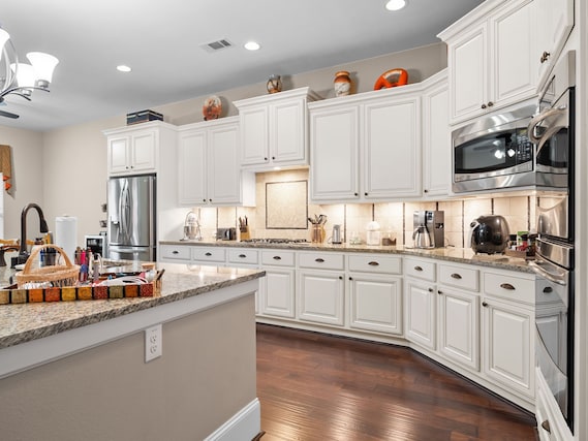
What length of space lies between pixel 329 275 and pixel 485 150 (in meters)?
1.72

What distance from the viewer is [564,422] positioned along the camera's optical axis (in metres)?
1.24

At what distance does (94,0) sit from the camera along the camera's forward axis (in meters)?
2.64

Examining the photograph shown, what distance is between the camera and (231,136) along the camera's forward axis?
14.3 feet

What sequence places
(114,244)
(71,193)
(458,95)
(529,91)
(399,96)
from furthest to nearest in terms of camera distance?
(71,193), (114,244), (399,96), (458,95), (529,91)

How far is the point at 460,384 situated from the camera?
2.51 metres

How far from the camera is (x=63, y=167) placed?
6353 millimetres

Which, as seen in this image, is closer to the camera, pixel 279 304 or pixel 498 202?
pixel 498 202

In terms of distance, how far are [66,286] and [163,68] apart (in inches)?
136

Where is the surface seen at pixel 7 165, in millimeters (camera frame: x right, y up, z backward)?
(-5022, 960, -5950)

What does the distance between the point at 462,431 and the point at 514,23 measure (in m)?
2.57

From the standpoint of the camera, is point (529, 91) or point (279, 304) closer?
point (529, 91)

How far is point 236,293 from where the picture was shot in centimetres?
174

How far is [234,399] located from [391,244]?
238 cm

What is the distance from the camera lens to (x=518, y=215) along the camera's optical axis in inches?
115

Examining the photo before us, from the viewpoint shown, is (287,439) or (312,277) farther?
(312,277)

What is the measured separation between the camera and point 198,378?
1518 mm

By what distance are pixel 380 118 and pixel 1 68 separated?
396 centimetres

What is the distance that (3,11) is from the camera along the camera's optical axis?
108 inches

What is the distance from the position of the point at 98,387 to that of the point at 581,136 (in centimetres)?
169

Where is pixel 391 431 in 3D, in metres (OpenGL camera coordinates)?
(0.53, -1.16, -1.95)

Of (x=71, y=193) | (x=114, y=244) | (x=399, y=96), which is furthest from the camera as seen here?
(x=71, y=193)

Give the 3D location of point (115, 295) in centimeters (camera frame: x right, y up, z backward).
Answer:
(-64, -27, -122)
